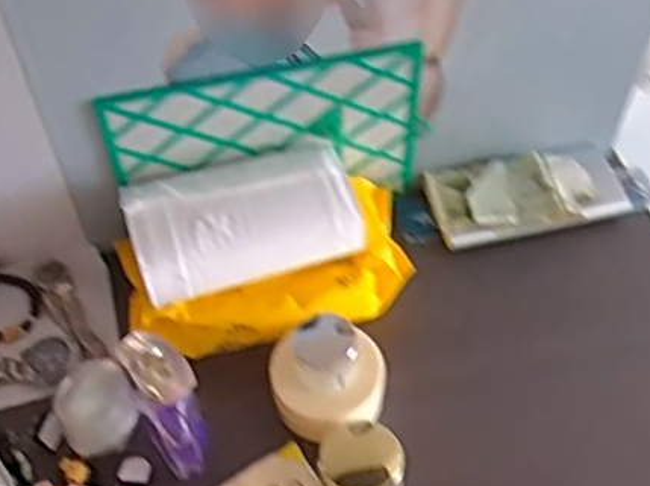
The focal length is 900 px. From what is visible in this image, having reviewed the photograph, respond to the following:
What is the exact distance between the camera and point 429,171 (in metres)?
0.734

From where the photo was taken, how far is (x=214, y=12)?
56.2 centimetres

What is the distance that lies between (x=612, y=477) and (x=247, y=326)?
27.8 centimetres

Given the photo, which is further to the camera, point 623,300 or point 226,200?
point 623,300

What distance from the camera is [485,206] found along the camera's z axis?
69.8cm

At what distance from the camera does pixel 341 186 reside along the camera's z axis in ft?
2.053

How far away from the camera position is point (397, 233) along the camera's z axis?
2.367 feet

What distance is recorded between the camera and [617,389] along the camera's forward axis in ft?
2.164

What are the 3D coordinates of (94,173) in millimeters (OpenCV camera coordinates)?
(-167, -51, 644)

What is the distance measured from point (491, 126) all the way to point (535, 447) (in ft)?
0.808

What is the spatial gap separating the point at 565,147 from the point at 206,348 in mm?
339

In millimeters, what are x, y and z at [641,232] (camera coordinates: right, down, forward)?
(248, -8, 716)

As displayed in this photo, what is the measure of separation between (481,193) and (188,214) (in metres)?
0.235

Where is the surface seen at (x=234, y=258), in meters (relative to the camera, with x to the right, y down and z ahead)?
(-0.063, 0.010, 0.617)

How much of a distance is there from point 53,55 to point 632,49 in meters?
0.413

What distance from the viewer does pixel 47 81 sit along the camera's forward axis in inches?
22.60

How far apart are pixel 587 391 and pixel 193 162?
1.091 feet

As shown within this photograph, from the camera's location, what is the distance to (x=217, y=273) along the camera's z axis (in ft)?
2.030

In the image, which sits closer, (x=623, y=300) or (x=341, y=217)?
(x=341, y=217)

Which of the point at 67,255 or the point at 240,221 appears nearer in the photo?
the point at 240,221

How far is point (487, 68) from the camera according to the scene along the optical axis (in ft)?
2.152
